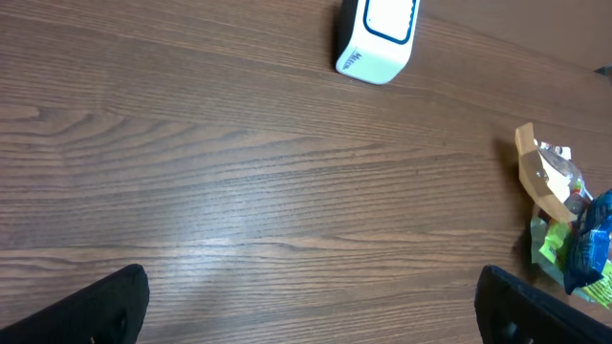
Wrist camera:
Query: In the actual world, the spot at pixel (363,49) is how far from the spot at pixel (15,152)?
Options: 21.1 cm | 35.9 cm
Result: 35.9 cm
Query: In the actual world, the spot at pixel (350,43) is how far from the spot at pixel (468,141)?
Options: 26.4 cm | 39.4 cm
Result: 26.4 cm
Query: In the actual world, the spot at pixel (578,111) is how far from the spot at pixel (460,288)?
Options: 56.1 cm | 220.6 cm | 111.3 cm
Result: 56.1 cm
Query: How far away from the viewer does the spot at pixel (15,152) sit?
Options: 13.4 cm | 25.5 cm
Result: 25.5 cm
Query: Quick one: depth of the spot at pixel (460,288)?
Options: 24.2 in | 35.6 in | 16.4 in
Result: 16.4 in
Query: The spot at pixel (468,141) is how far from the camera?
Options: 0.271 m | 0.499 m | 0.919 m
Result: 0.499 m
